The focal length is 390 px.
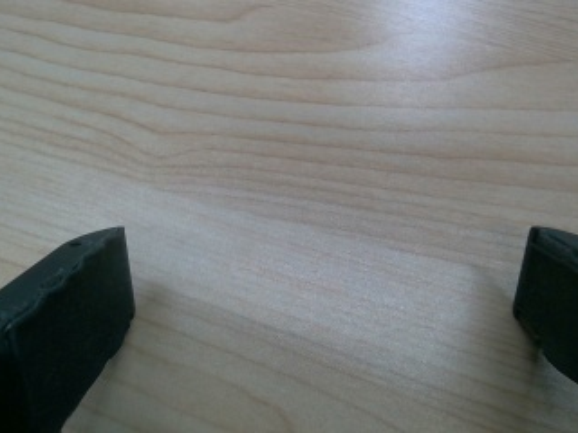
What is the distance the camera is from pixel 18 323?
55mm

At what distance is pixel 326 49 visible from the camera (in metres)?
0.14

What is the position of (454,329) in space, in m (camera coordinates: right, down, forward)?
(0.040, 0.028, 0.096)

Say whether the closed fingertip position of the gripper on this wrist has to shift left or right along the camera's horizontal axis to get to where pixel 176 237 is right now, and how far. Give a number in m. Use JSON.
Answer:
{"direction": "left", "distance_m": 0.040}

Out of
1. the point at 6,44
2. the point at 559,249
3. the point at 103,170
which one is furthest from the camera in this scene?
the point at 6,44

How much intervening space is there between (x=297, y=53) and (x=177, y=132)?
0.166 ft

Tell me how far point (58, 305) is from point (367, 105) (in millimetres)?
102

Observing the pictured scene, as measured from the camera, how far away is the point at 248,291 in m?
0.10

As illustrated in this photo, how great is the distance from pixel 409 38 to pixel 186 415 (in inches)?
5.38

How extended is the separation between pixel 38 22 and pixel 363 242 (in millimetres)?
143

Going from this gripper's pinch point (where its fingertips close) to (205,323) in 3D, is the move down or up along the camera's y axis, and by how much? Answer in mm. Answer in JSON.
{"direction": "down", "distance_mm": 20}

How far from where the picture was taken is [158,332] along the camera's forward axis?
0.10m

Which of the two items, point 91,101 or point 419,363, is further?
point 91,101

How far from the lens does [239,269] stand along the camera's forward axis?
4.03 inches

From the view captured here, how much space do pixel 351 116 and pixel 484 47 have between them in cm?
5.8

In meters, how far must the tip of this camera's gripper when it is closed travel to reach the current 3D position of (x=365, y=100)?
0.05

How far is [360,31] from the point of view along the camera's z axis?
0.14 m

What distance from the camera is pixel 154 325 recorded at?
96 mm

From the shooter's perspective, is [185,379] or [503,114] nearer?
[185,379]

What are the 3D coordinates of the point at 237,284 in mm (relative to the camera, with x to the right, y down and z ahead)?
(-13, 17, 101)

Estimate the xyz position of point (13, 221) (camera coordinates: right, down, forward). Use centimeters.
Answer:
(-7.7, 0.1, 10.9)

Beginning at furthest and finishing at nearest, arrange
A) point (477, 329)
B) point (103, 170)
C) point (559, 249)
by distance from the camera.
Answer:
point (103, 170)
point (477, 329)
point (559, 249)

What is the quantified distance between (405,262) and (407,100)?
0.06 m

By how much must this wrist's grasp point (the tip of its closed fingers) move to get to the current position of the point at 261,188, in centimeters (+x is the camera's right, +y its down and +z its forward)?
(-1.7, -1.4, 0.0)

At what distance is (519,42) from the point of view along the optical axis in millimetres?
138

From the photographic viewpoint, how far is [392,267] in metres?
0.10

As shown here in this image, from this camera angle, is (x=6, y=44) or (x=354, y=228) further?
(x=6, y=44)
